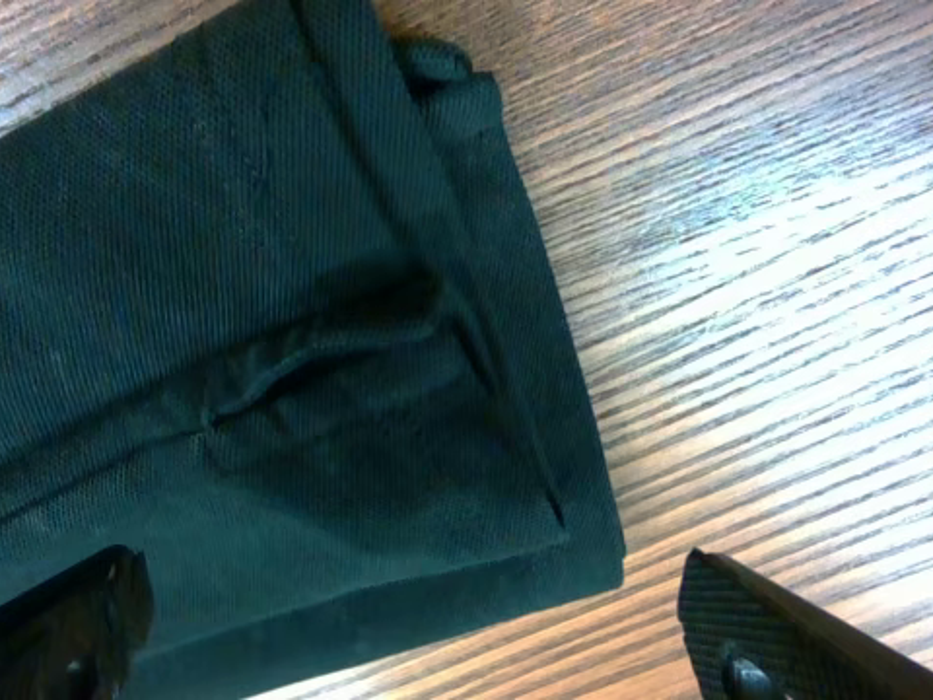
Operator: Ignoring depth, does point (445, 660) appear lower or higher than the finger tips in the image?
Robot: lower
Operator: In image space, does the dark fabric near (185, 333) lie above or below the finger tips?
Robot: above
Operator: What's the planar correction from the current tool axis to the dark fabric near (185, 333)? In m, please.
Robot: left: 0.043 m, up: 0.025 m
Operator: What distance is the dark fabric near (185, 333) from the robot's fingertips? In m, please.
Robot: approx. 0.061 m
